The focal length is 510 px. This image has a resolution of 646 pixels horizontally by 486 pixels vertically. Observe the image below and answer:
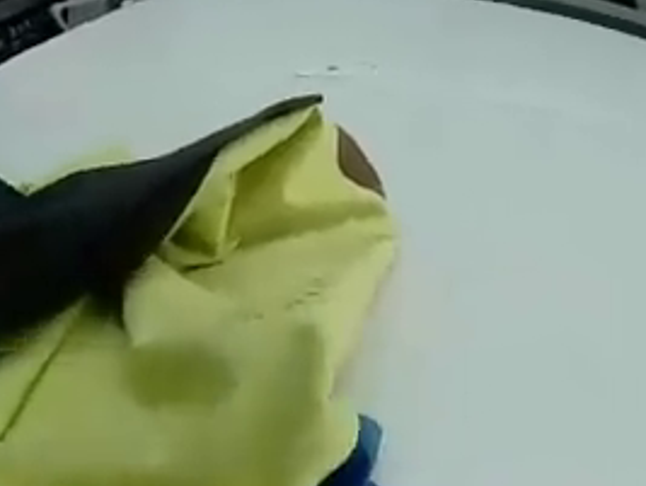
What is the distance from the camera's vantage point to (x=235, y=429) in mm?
128

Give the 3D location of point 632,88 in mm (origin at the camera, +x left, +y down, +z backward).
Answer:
(-366, -191, -503)

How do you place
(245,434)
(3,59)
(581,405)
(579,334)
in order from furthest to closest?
(3,59)
(579,334)
(581,405)
(245,434)

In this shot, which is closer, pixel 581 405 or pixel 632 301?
pixel 581 405

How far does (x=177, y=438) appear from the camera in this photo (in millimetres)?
133

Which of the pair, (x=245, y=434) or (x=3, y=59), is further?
(x=3, y=59)

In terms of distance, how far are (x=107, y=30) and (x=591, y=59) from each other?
68.3cm

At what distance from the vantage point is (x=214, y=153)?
0.188 m

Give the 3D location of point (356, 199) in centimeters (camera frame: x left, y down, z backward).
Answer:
(-1.5, -1.9, -22.6)

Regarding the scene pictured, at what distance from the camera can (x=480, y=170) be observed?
302 mm

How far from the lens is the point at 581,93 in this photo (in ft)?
1.486

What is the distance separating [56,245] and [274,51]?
394 mm

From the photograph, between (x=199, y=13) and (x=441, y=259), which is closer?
(x=441, y=259)

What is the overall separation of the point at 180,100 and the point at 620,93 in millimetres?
452

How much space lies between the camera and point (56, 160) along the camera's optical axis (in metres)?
0.315

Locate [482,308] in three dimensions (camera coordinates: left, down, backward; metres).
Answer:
(-0.067, 0.026, -0.205)

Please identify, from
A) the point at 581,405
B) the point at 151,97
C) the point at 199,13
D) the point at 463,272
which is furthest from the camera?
the point at 199,13

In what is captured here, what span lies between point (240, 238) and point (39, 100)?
0.353 m

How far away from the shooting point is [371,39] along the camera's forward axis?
55.3 centimetres

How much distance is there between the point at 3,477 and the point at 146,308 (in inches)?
3.04

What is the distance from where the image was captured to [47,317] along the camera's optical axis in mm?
172

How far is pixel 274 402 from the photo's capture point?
0.128 metres

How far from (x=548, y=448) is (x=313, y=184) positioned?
0.142 meters
